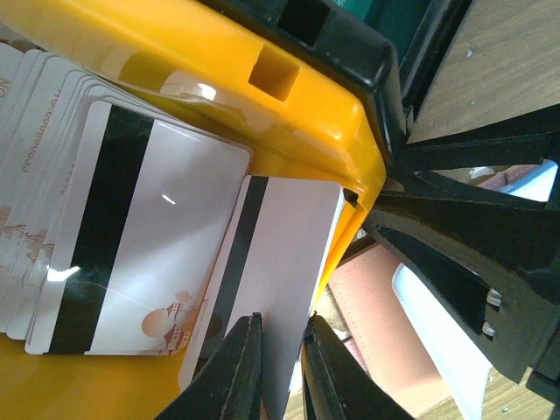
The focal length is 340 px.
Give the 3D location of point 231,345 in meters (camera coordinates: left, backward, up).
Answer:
(0.010, -0.074, -0.028)

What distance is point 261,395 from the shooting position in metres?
0.09

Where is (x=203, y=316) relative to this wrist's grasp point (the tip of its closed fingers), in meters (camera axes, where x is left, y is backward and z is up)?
(0.029, -0.032, -0.004)

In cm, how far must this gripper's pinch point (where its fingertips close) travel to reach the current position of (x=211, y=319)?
3.6

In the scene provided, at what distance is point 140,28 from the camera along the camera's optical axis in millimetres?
51

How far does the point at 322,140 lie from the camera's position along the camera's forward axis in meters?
0.06

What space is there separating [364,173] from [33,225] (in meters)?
0.10

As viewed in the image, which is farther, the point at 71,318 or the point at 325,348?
the point at 71,318

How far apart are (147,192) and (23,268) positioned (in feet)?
0.15

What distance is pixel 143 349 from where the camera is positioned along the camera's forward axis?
0.13 metres

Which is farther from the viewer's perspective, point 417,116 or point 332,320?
point 332,320

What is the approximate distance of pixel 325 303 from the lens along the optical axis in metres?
0.16

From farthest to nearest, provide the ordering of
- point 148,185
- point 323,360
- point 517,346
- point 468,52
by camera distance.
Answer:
point 468,52, point 148,185, point 517,346, point 323,360

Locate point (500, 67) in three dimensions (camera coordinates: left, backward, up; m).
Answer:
(-0.101, -0.155, 0.066)

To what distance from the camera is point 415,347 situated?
0.595 ft

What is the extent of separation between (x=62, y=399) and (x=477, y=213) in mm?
133

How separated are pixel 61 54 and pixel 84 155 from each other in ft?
0.09

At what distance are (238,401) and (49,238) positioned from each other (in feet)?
0.28

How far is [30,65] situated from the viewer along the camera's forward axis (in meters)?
0.10

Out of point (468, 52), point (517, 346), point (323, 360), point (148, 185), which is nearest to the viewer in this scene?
point (323, 360)

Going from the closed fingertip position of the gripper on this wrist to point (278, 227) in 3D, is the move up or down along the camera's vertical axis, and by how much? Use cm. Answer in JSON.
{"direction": "up", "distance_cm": 3.0}

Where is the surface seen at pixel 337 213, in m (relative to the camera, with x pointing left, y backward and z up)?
(-0.014, -0.083, 0.000)

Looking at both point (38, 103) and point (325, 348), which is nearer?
point (325, 348)

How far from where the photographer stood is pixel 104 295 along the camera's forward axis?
0.12m

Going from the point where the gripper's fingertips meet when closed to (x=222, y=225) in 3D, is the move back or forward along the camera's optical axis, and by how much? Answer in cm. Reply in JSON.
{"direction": "forward", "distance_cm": 3.1}

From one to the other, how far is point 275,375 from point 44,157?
0.302 feet

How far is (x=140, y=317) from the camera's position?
0.12 meters
